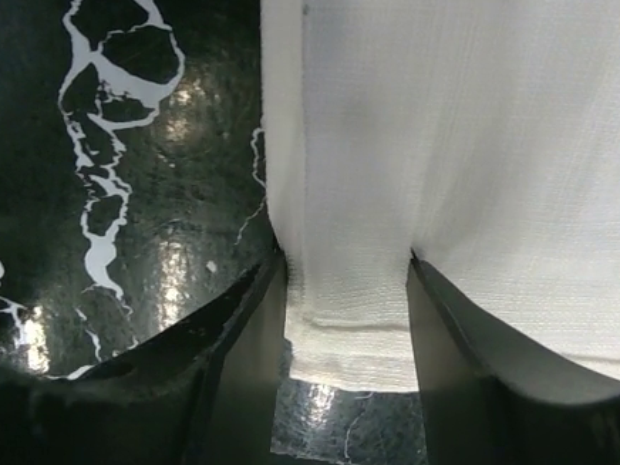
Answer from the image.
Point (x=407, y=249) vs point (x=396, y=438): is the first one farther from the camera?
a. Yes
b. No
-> b
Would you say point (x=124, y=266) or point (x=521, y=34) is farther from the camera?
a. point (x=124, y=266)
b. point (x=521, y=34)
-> a
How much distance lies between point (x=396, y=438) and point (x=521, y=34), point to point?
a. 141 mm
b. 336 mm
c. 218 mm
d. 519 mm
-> a
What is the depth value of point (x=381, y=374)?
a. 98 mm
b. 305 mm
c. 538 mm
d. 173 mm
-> d
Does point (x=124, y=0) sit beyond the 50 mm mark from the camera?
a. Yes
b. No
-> a
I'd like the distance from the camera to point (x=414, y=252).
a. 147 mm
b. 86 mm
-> a
